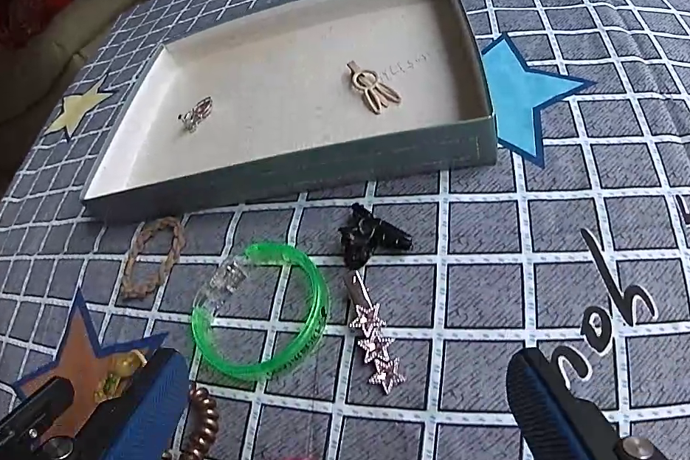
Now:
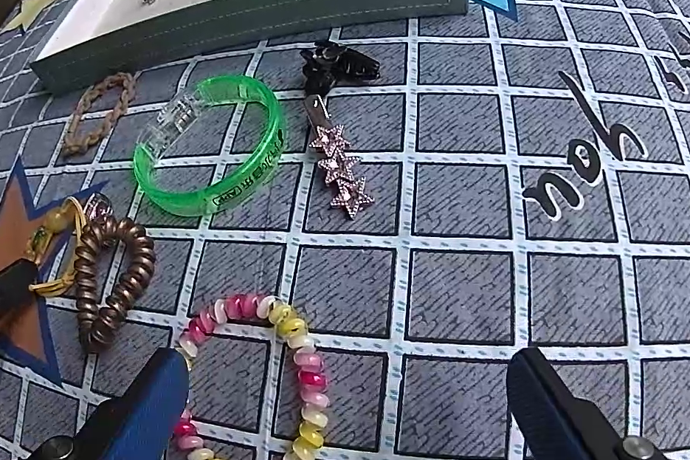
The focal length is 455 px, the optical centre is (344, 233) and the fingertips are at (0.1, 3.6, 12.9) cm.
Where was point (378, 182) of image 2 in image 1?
[410, 358]
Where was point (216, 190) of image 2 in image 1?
[269, 366]
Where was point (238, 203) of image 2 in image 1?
[289, 372]
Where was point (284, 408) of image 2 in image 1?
out of view
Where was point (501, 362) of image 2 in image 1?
out of view
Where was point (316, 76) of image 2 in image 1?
[353, 250]
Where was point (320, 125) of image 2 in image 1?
[359, 303]
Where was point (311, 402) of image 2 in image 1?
out of view
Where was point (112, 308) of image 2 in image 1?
out of view
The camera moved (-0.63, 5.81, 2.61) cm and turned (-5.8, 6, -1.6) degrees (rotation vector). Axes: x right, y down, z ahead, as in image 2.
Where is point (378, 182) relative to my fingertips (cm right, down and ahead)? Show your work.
In image 1: (410, 358)
Lens distortion: small
With the camera's turn undone = (410, 358) rotated by (5.8, -6, 1.6) degrees = (358, 310)
Parallax in y = 310 − 182 = 128 px
Pixels from centre = 310 − 233 = 77 px
Depth = (focal length × move down − pixels from centre × move ahead) ÷ parallax = (455 × 5.81 − 77 × 2.61) ÷ 128 = (2643.55 − 200.97) ÷ 128 = 2442.58 ÷ 128 = 19.1 cm
Right of the camera = (x − centre x) × depth ÷ focal length = (378 − 344) × 19.1 ÷ 455 = 1.4 cm
Down from the camera = (y − centre y) × depth ÷ focal length = (182 − 233) × 19.1 ÷ 455 = -2.1 cm
Offset = (right, down, depth) − fingertips = (1.4, -2.1, 19.1) − (0.1, 3.6, 12.9) = (1.3, -5.7, 6.2) cm
Would closing now pinch that exact spot? no
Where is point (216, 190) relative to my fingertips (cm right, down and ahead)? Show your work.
In image 1: (269, 366)
Lens distortion: small
With the camera's turn undone = (269, 366) rotated by (5.8, -6, 1.6) degrees = (218, 317)
Parallax in y = 317 − 190 = 127 px
Pixels from centre = 317 − 233 = 84 px
Depth = (focal length × move down − pixels from centre × move ahead) ÷ parallax = (455 × 5.81 − 84 × 2.61) ÷ 127 = (2643.55 − 219.24) ÷ 127 = 2424.31 ÷ 127 = 19.1 cm
Right of the camera = (x − centre x) × depth ÷ focal length = (216 − 344) × 19.1 ÷ 455 = -5.4 cm
Down from the camera = (y − centre y) × depth ÷ focal length = (190 − 233) × 19.1 ÷ 455 = -1.8 cm
Offset = (right, down, depth) − fingertips = (-5.4, -1.8, 19.1) − (0.1, 3.6, 12.9) = (-5.5, -5.4, 6.2) cm
Would closing now pinch that exact spot? no
